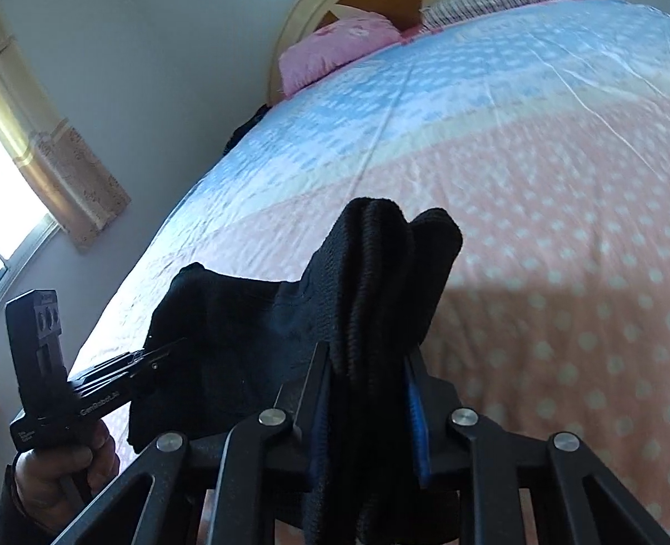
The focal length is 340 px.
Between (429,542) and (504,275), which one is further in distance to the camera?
(504,275)

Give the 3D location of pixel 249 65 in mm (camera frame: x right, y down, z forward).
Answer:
(-558, -1275, 1797)

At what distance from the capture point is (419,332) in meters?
0.116

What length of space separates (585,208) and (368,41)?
52.48 inches

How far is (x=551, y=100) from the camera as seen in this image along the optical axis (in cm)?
31.3

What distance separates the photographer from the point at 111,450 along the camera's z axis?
0.655 feet

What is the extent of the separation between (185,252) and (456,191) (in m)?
0.521

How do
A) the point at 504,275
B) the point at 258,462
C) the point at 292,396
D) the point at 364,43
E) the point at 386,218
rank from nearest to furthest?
the point at 258,462 → the point at 292,396 → the point at 386,218 → the point at 504,275 → the point at 364,43

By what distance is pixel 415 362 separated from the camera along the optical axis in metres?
0.104

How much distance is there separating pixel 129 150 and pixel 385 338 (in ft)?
6.517

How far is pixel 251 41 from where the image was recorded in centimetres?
167.8

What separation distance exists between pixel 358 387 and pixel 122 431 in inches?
14.93

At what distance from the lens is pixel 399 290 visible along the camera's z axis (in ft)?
0.380

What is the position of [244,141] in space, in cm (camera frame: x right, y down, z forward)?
(-34.9, -49.0, 119.5)

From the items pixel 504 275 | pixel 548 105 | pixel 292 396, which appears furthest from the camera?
pixel 548 105

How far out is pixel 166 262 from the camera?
0.654 m

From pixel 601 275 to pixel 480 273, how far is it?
7.8 cm

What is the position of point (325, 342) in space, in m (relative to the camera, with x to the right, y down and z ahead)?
(-0.003, 0.024, 0.115)

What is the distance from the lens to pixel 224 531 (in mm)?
45

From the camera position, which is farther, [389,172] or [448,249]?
[389,172]

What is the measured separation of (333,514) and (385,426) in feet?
0.112

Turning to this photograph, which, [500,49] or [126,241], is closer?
[500,49]

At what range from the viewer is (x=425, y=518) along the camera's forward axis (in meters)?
0.091
